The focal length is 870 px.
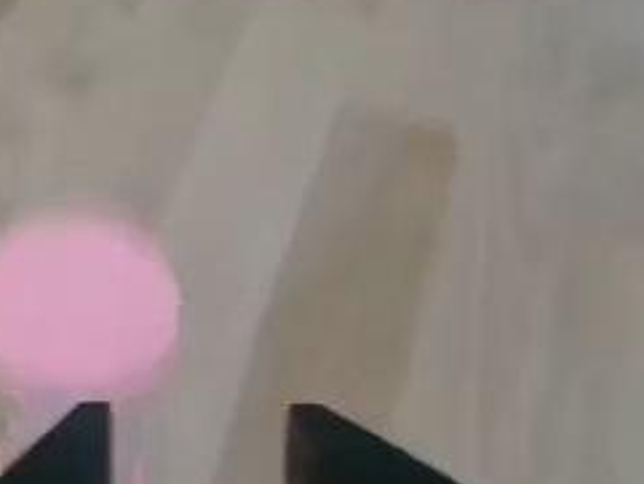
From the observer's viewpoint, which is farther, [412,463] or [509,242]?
[509,242]

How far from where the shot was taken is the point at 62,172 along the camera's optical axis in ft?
0.964

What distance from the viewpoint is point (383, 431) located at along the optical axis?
27.0 cm

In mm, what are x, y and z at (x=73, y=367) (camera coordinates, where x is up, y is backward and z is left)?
(-24, -157, 47)

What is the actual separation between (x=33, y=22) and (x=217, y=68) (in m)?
0.076

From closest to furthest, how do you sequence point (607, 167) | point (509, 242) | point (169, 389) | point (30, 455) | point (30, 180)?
1. point (30, 455)
2. point (169, 389)
3. point (30, 180)
4. point (509, 242)
5. point (607, 167)

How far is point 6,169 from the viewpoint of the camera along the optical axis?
11.36 inches

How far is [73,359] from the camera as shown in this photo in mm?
158

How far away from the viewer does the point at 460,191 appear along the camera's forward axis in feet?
1.098

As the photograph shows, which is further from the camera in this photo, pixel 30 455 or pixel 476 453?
pixel 476 453

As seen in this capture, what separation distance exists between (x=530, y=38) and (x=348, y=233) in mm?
137

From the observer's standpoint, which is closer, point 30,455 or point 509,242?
point 30,455

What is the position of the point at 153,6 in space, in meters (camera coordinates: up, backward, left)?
(0.096, -0.352, 0.069)

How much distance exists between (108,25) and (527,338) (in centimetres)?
19.4

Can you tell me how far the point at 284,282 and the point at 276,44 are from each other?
113 millimetres

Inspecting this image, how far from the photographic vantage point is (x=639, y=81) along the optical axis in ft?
1.284

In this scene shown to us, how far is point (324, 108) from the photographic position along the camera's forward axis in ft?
1.121

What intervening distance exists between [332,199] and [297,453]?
0.221 metres

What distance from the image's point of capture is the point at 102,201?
29.2 centimetres

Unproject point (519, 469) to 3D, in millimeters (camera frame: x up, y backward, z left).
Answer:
(-68, -276, -57)

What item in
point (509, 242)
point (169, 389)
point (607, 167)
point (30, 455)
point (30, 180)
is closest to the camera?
point (30, 455)

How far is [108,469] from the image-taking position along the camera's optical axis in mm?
89

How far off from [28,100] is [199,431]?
0.466 ft
